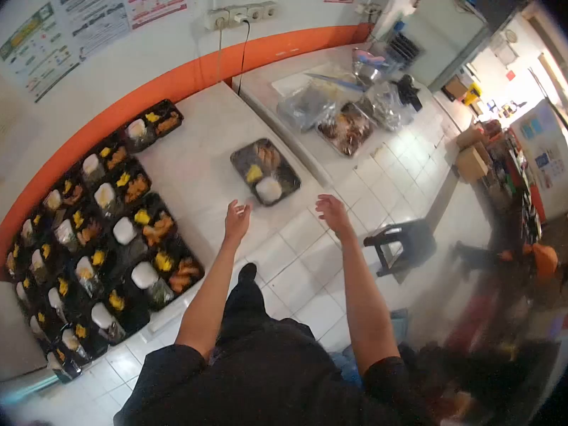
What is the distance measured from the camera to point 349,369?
377mm

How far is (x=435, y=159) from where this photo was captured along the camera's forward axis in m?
2.368

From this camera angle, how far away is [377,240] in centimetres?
172.5

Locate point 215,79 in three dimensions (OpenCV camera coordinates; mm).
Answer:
(-328, -654, 894)

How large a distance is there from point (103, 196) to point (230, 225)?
0.502 m

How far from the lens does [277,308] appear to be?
4.846ft

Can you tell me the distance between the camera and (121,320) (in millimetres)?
522

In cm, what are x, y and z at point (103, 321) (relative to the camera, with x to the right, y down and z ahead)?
(-59.6, 37.1, 47.5)

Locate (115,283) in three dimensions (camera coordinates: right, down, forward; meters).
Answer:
(-0.555, 0.241, 0.537)

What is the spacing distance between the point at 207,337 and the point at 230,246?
23.2 cm

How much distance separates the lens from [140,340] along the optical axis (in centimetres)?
53.0

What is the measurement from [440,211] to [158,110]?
2.712 m

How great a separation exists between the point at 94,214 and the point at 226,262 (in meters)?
0.546

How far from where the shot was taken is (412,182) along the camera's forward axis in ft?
6.885

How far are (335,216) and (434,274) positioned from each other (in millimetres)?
1930

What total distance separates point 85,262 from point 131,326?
0.276 meters

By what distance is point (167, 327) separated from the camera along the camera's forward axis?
0.560 meters

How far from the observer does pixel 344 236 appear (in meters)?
0.515
